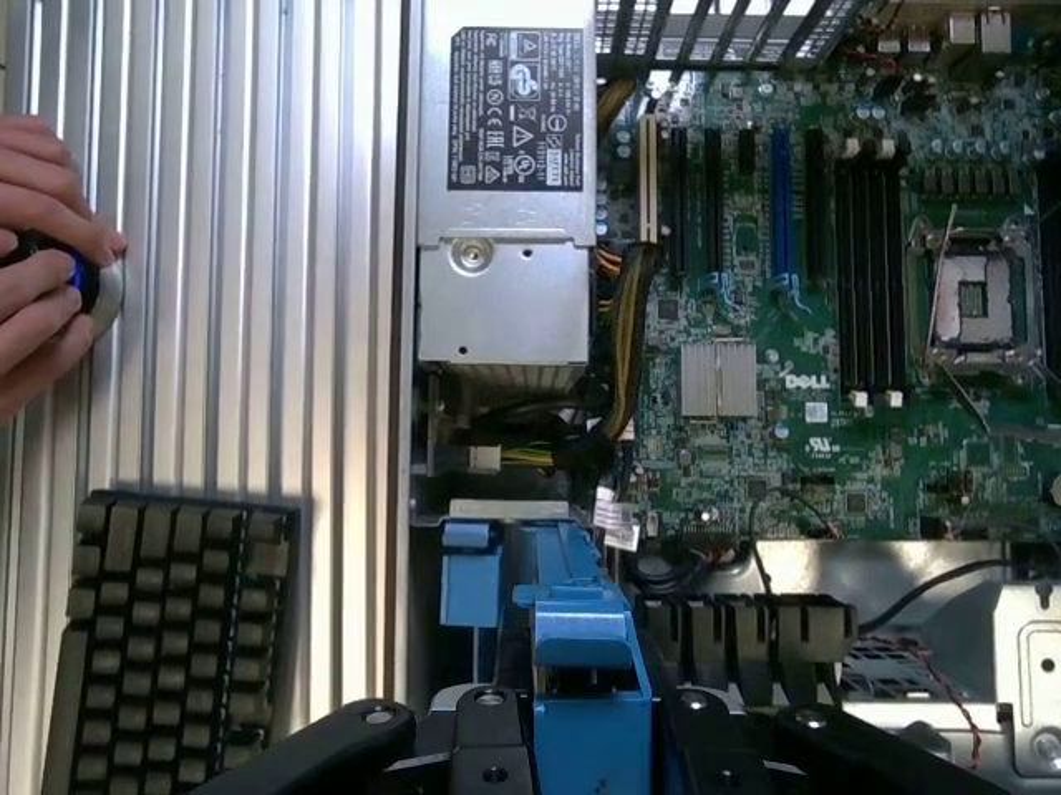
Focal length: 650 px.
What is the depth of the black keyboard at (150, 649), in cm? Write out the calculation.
Real span: about 12.5 cm
Edges: (62, 638), (281, 666)
Span in the image = sqrt((281 - 62)^2 + (666 - 638)^2) = 221 px
Distance from the camera = focal length * real span / span in the image = 650 * 12.5 / 221 = 36.8 cm
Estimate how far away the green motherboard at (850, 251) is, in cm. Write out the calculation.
Real span: about 28.9 cm
Edges: (844, 536), (854, 64)
Span in the image = sqrt((854 - 844)^2 + (536 - 64)^2) = 472 px
Distance from the camera = focal length * real span / span in the image = 650 * 28.9 / 472 = 39.8 cm
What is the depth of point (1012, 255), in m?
0.389
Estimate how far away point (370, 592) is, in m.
0.399
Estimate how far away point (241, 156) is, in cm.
42.1
